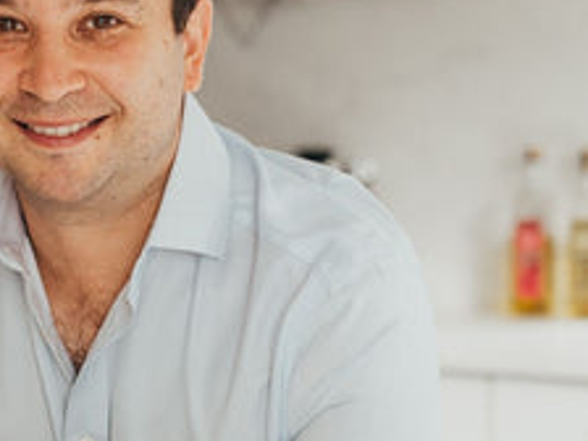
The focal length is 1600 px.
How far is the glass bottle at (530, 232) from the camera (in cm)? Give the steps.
Edges: (533, 147), (530, 316)
Physical span ≈ 31.5 cm
Span in pixels = √((533 − 530)² + (316 − 147)²) = 169 px
Distance from the camera = focal length × physical span / span in pixels = 1600 × 31.5 / 169 = 298.2 cm
